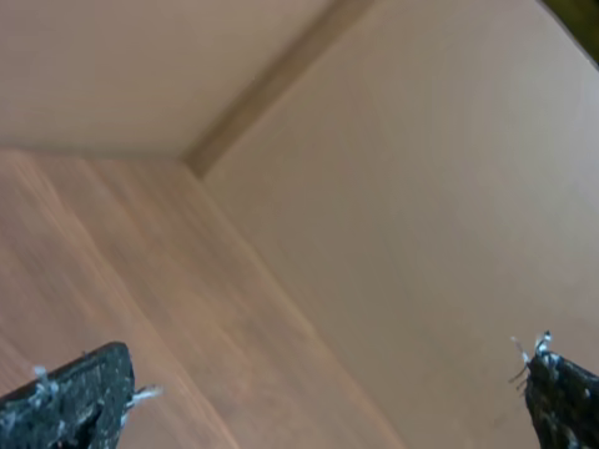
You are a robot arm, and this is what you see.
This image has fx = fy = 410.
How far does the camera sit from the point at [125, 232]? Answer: 678 mm
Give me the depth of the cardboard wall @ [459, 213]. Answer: 776 mm
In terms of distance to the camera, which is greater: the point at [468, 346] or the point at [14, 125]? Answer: the point at [468, 346]
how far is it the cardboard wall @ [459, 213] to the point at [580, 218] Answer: 214 mm
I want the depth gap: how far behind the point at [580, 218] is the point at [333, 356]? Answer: 177 mm
